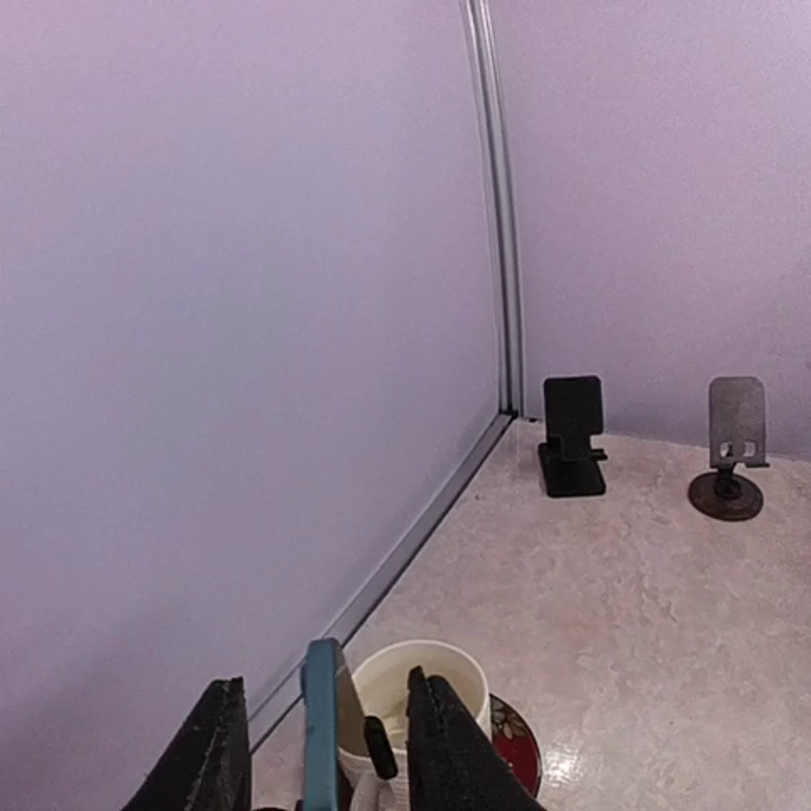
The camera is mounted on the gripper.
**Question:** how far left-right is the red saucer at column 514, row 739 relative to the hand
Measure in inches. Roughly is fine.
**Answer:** right by 5 inches

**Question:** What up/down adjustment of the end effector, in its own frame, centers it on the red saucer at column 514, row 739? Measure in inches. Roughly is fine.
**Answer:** down by 11 inches

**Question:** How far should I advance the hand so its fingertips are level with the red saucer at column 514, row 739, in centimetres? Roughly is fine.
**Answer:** about 16 centimetres

